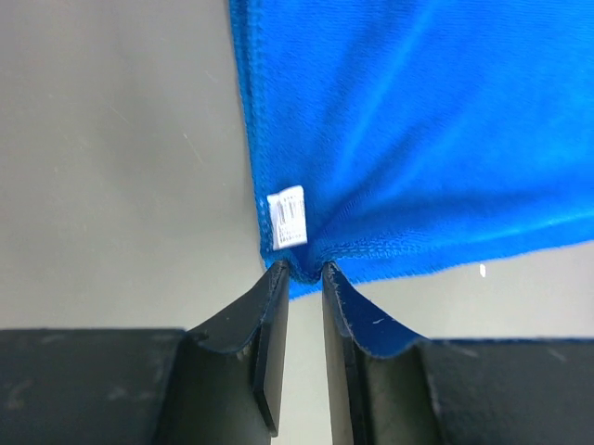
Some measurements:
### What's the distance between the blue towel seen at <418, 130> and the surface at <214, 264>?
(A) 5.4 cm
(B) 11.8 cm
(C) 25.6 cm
B

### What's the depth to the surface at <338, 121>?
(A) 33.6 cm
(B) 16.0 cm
B

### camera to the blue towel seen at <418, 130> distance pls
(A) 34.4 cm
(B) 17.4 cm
B

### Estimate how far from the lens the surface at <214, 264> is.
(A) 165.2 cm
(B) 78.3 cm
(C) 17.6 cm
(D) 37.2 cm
C

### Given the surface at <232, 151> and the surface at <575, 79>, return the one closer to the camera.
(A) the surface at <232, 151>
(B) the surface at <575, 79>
A

